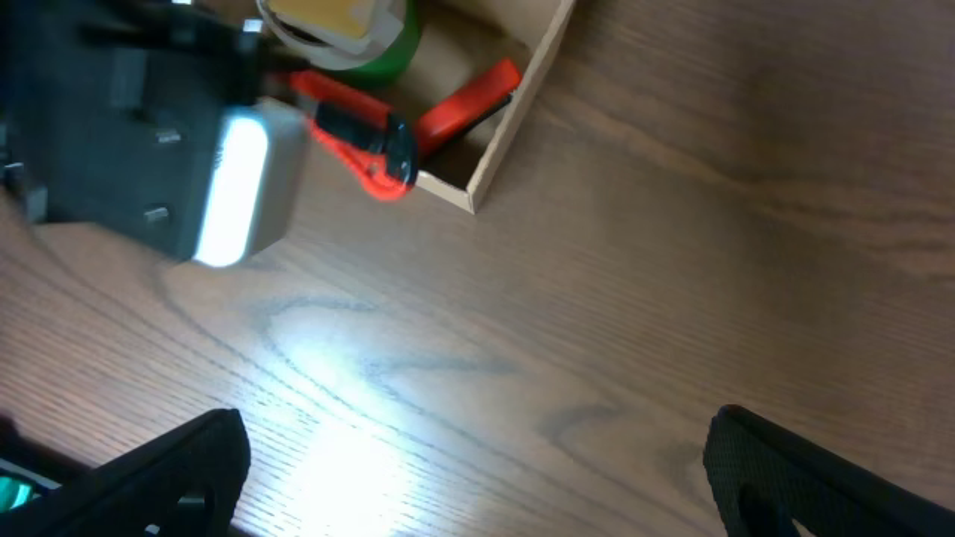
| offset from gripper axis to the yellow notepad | Left: 68 mm, up: 81 mm. |
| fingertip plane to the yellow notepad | 224 mm. |
